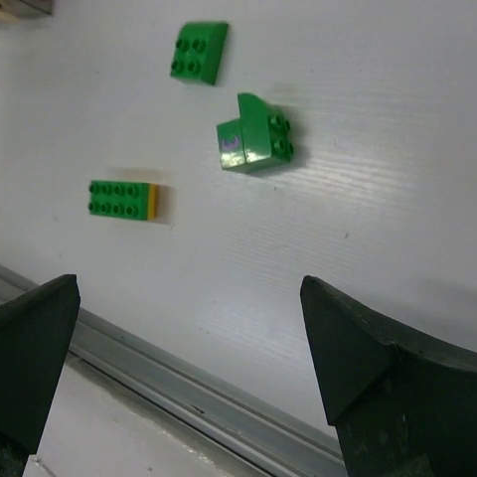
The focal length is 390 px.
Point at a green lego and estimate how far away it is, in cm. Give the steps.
Location: (200, 42)
Edges: (191, 82), (204, 22)
Size in the image = sqrt((204 - 191)**2 + (82 - 22)**2) = 61 px
True size ~ 4.5 cm
Depth = focal length * true size / size in the image = 390 * 4.5 / 61 = 28.8 cm
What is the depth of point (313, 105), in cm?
26.0
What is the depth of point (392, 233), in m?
0.236
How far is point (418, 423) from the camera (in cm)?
6.8
